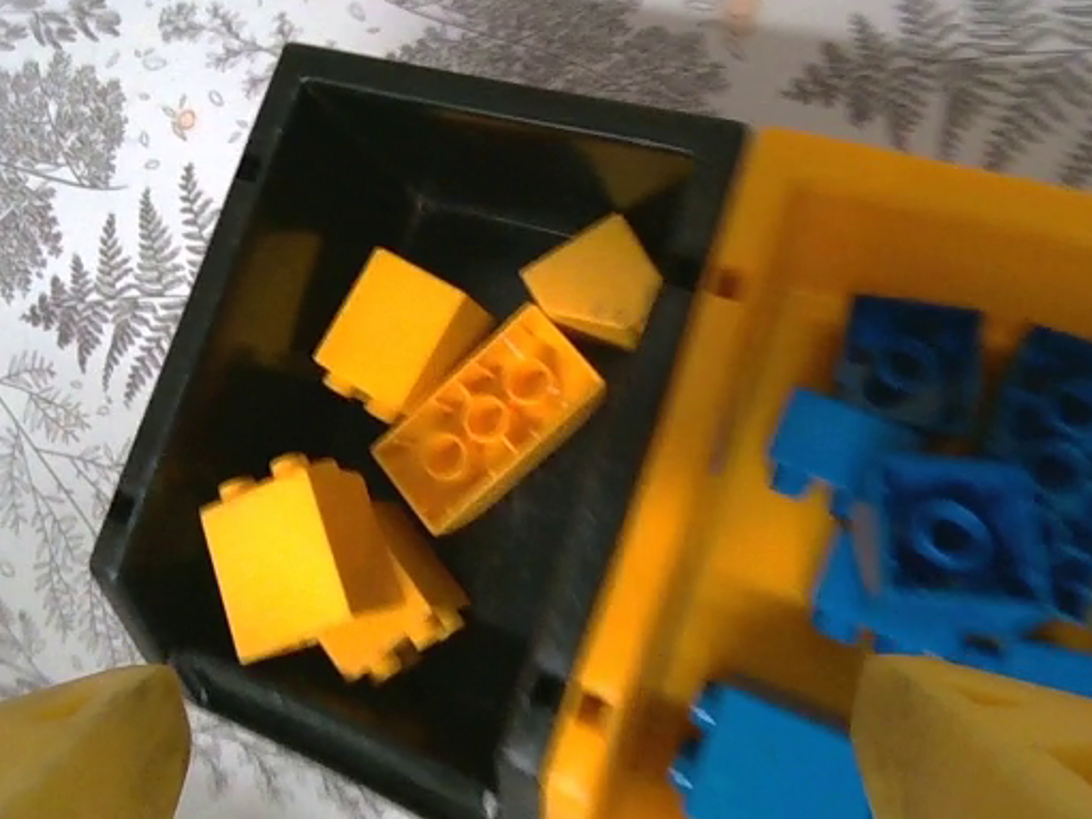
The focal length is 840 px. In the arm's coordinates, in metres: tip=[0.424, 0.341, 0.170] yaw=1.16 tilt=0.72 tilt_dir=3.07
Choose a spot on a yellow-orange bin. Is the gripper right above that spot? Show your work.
Yellow-orange bin: pixel (830, 221)
Going straight down, the gripper lands at: (625, 647)
Gap right in the picture ≈ 0.047 m
Gap up in the picture ≈ 0.088 m
Picture right, in the arm's axes = (cos(yaw), sin(yaw)) = (cos(1.16), sin(1.16)) = (0.399, 0.917)
Picture up, in the arm's axes = (-sin(yaw), cos(yaw)) = (-0.917, 0.399)
Move = gap right · picture right + gap up · picture up = 0.047 · (0.399, 0.917) + 0.088 · (-0.917, 0.399) = (-0.062, 0.078) m
New position = tip + move = (0.424, 0.341) + (-0.062, 0.078) = (0.362, 0.419) m
Length of the move = √((-0.062)² + 0.078²) = 0.100 m
Lined up (within 0.02 m)? 0.100 ≥ 0.02, so no
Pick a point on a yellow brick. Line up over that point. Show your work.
Yellow brick: pixel (402, 330)
Going straight down, the gripper lands at: (625, 647)
Gap right in the picture ≈ -0.065 m
Gap up in the picture ≈ 0.083 m
Picture right, in the arm's axes = (cos(yaw), sin(yaw)) = (cos(1.16), sin(1.16)) = (0.399, 0.917)
Picture up, in the arm's axes = (-sin(yaw), cos(yaw)) = (-0.917, 0.399)
Move = gap right · picture right + gap up · picture up = -0.065 · (0.399, 0.917) + 0.083 · (-0.917, 0.399) = (-0.102, -0.026) m
New position = tip + move = (0.424, 0.341) + (-0.102, -0.026) = (0.322, 0.315) m
Length of the move = √((-0.102)² + (-0.026)²) = 0.105 m
Lined up before the move (within 0.02 m)? 0.105 ≥ 0.02, so no
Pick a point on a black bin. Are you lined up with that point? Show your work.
Black bin: pixel (464, 174)
Going straight down, the gripper lands at: (625, 647)
Gap right in the picture ≈ -0.046 m
Gap up in the picture ≈ 0.126 m
Picture right, in the arm's axes = (cos(yaw), sin(yaw)) = (cos(1.16), sin(1.16)) = (0.399, 0.917)
Picture up, in the arm's axes = (-sin(yaw), cos(yaw)) = (-0.917, 0.399)
Move = gap right · picture right + gap up · picture up = -0.046 · (0.399, 0.917) + 0.126 · (-0.917, 0.399) = (-0.134, 0.008) m
New position = tip + move = (0.424, 0.341) + (-0.134, 0.008) = (0.290, 0.349) m
Length of the move = √((-0.134)² + 0.008²) = 0.134 m
Lined up (within 0.02 m)? 0.134 ≥ 0.02, so no
